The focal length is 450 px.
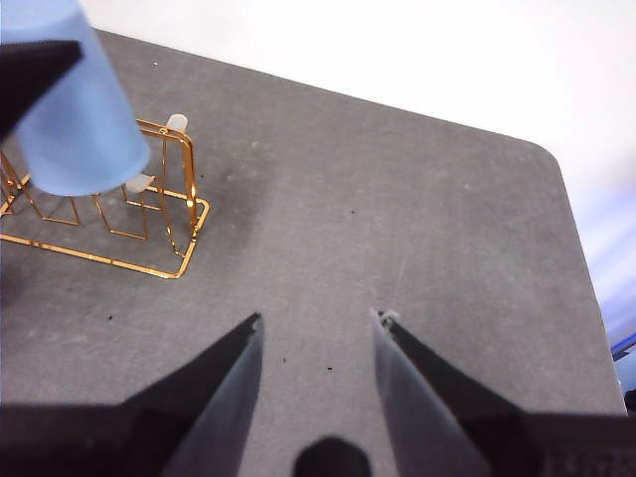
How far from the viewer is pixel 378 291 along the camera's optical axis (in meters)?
0.583

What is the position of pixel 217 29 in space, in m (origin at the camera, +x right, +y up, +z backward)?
(-0.184, 0.351, -0.761)

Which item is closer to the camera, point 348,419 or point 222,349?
point 222,349

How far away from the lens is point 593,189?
93.7 centimetres

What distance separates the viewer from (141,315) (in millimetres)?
494

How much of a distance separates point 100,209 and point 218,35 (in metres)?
0.406

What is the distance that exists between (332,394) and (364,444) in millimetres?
60

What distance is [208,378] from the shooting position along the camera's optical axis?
88mm

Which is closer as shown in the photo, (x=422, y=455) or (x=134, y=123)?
(x=422, y=455)

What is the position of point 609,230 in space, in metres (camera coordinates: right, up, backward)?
(0.646, 0.016, -1.025)

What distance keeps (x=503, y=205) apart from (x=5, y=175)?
2.333 feet

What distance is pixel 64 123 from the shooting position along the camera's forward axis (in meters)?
0.216

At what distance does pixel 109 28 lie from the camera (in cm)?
78.0

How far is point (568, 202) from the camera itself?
78.3 centimetres

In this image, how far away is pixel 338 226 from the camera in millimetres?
635

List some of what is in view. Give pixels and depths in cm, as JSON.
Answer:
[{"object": "rack", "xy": [180, 270], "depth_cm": 53.4}, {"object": "held cup", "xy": [74, 119], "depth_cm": 21.7}]

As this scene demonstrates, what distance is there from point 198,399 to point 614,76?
0.872 meters

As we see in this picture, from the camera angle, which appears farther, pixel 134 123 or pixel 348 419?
pixel 348 419
